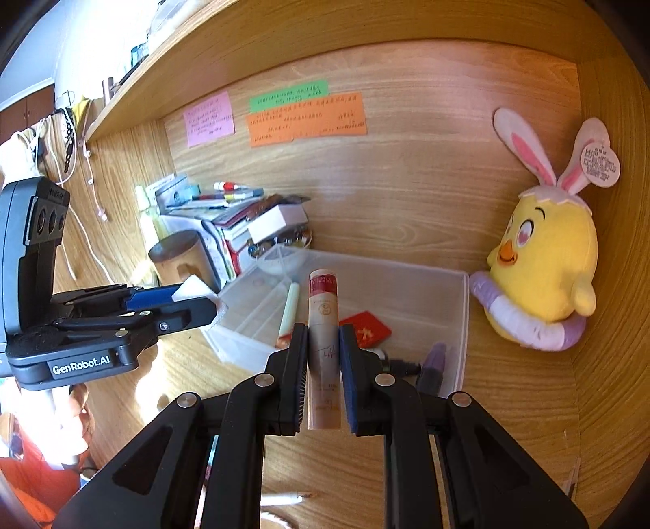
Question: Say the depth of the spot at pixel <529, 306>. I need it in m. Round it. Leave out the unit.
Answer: 0.17

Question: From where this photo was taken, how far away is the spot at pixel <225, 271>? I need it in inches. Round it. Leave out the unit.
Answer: 16

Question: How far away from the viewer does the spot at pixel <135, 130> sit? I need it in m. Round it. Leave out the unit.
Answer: 0.38

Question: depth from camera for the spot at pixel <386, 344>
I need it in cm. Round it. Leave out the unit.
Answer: 28

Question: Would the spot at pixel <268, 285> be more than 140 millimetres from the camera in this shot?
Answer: yes

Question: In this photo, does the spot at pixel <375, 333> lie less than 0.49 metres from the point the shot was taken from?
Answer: yes

